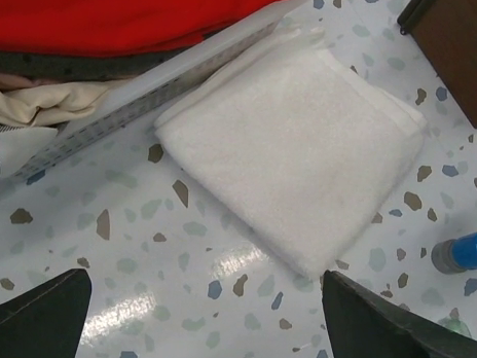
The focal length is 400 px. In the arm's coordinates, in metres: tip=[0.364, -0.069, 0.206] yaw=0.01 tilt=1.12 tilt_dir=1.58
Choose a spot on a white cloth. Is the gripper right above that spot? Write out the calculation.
White cloth: pixel (303, 147)
Going straight down, the gripper lands at: (213, 306)
Error right in the picture ≈ 0.076 m
Error up in the picture ≈ 0.129 m
Picture right, in the arm's axes = (cos(yaw), sin(yaw)) = (cos(0.01), sin(0.01)) = (1.000, 0.010)
Picture up, in the arm's axes = (-sin(yaw), cos(yaw)) = (-0.010, 1.000)
Move = error right * picture right + error up * picture up = 0.076 * (1.000, 0.010) + 0.129 * (-0.010, 1.000) = (0.075, 0.130) m
Goal = tip + move = (0.364, -0.069) + (0.075, 0.130) = (0.439, 0.061) m
Length of the move = sqrt(0.075^2 + 0.130^2) = 0.150 m
Lined up (within 0.02 m)? 0.150 >= 0.02, so no
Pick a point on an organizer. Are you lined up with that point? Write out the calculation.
Organizer: pixel (239, 38)
Going straight down, the gripper lands at: (213, 306)
Error right in the picture ≈ 0.018 m
Error up in the picture ≈ 0.178 m
Picture right, in the arm's axes = (cos(yaw), sin(yaw)) = (cos(0.01), sin(0.01)) = (1.000, 0.010)
Picture up, in the arm's axes = (-sin(yaw), cos(yaw)) = (-0.010, 1.000)
Move = error right * picture right + error up * picture up = 0.018 * (1.000, 0.010) + 0.178 * (-0.010, 1.000) = (0.016, 0.178) m
Goal = tip + move = (0.364, -0.069) + (0.016, 0.178) = (0.380, 0.109) m
Length of the move = sqrt(0.016^2 + 0.178^2) = 0.179 m
Lined up (within 0.02 m)? 0.179 >= 0.02, so no
